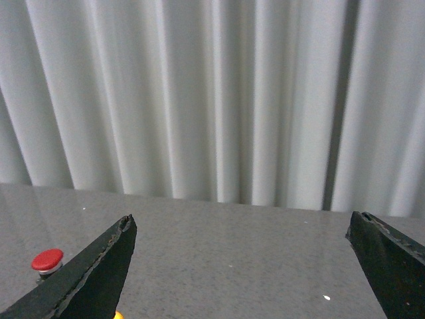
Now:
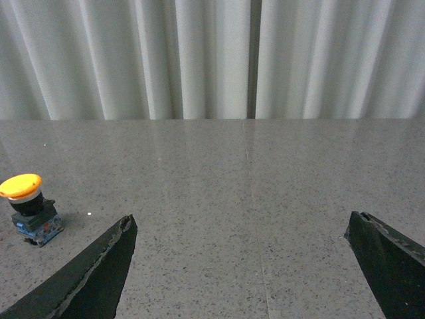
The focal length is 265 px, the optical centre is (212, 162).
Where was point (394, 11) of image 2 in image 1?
out of view
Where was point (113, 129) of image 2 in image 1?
[181, 218]
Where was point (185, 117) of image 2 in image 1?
[255, 205]
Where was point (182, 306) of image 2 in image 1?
out of view
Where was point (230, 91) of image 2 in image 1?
[304, 182]
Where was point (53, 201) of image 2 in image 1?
out of view
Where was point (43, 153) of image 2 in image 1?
hidden
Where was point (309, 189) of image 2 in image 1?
out of view
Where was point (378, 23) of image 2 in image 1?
out of view
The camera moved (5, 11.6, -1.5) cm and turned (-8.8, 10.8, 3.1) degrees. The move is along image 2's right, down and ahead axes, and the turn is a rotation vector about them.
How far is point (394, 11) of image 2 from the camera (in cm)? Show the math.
In image 1: out of view, so can't triangulate
Depth by eye ≈ 56.1 cm
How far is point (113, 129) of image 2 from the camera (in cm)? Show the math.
In image 1: (181, 218)
Lens distortion: small
With the camera's turn undone = (181, 218) rotated by (8.8, -10.8, -3.1) degrees = (132, 181)
Shift in y = 181 - 129 = 52 px
Pixels from centre = 181 - 162 = 19 px
Depth = (focal length * move down - pixels from centre * move ahead) / shift = (265 * 11.6 - 19 * (-1.5)) / 52 = (3074 - (-28.5)) / 52 = 3102.5 / 52 = 59.7 cm
